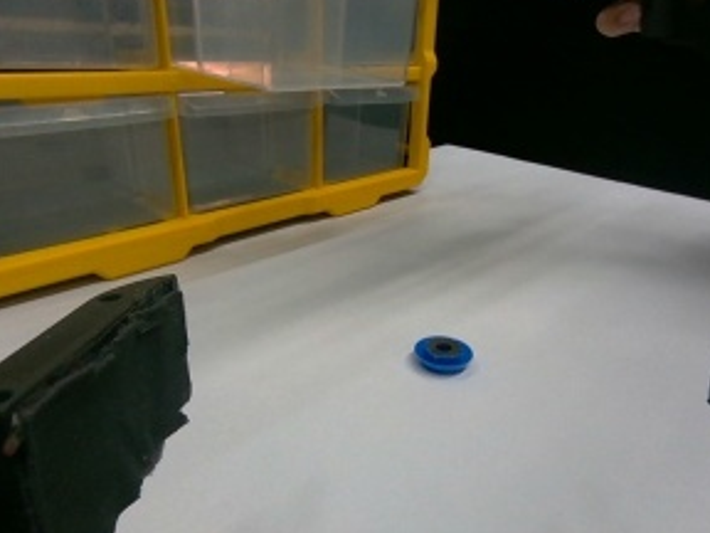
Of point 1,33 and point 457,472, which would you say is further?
point 1,33

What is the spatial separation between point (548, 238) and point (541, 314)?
13.9 cm

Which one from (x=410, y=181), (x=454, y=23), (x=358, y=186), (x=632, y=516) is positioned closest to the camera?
(x=632, y=516)

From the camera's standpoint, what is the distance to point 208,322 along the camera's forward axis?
0.295 meters

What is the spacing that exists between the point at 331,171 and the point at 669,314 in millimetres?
282

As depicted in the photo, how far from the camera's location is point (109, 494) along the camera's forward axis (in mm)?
75

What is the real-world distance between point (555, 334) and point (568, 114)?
477 mm

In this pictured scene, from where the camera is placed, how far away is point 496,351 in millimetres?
277

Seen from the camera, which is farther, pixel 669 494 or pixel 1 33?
pixel 1 33

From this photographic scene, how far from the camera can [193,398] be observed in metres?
0.236

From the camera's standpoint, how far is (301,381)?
9.85 inches

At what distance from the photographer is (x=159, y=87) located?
1.088 feet

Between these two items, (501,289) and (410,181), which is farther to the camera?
(410,181)

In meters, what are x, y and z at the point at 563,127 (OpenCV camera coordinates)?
(0.274, -0.183, 0.685)

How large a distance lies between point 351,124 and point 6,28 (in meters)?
0.246

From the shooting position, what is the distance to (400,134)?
508 mm

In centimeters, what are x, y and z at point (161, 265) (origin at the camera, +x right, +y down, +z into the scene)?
(-12.6, -0.1, 36.0)

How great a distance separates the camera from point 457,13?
740 millimetres

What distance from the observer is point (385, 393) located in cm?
24.3

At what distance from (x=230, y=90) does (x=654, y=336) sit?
1.014 ft

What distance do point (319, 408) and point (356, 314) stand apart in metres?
0.085

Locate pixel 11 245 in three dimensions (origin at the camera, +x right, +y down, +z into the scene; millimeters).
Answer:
(-189, -11, 308)

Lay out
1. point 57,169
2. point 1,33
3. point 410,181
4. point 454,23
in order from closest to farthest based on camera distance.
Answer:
point 1,33 < point 57,169 < point 410,181 < point 454,23
